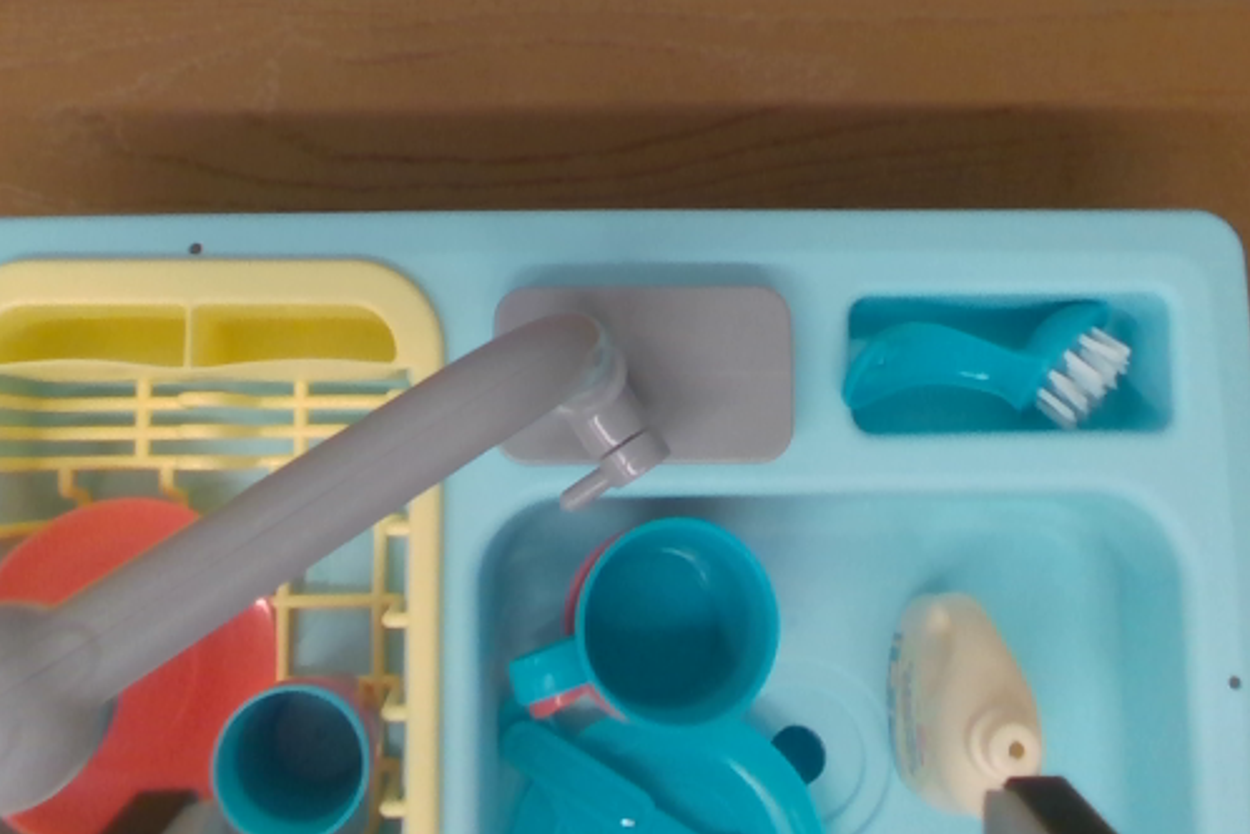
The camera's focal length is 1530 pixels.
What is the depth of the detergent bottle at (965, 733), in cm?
43.3
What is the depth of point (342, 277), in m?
0.43
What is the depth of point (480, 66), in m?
0.55
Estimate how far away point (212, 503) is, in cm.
48.7
